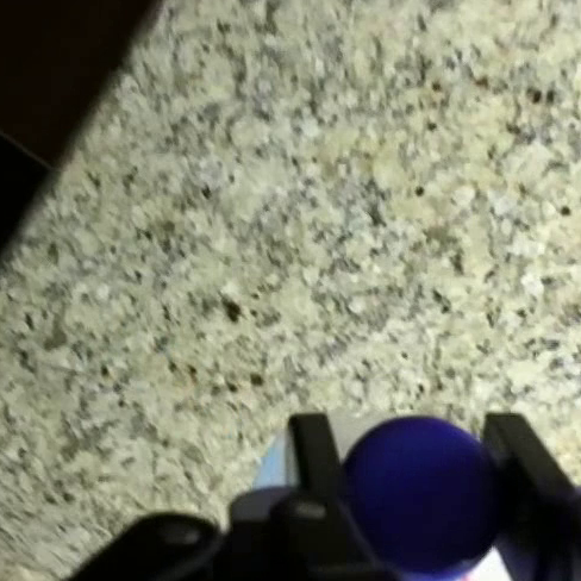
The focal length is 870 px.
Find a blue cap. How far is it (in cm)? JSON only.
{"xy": [418, 466], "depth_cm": 15.2}
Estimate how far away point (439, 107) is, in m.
0.448
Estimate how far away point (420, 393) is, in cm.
47.9
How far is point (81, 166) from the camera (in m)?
0.488
